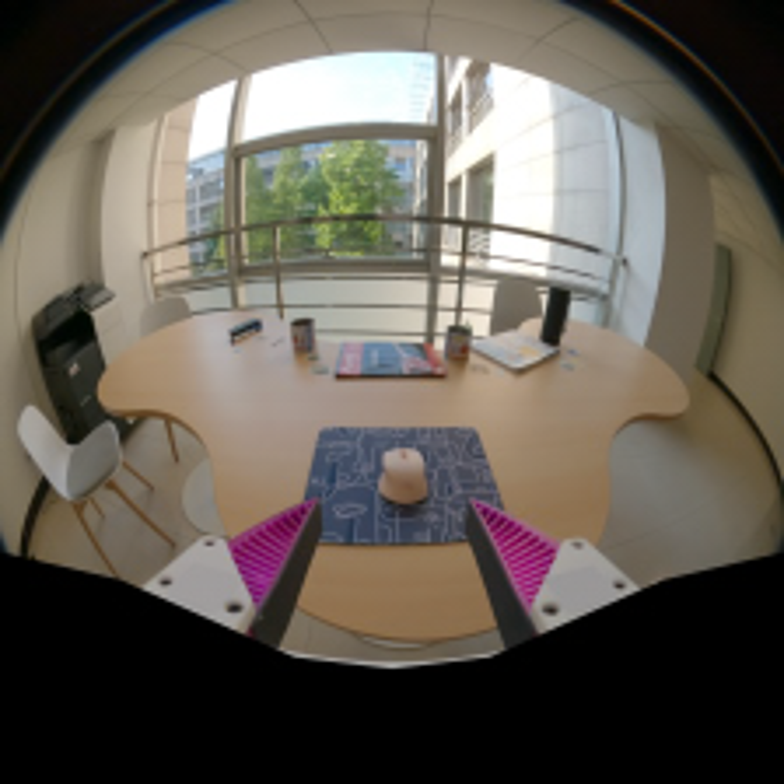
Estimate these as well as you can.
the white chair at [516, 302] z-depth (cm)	164.2
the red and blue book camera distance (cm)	82.3
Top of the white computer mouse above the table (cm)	4.5
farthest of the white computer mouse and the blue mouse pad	blue mouse pad
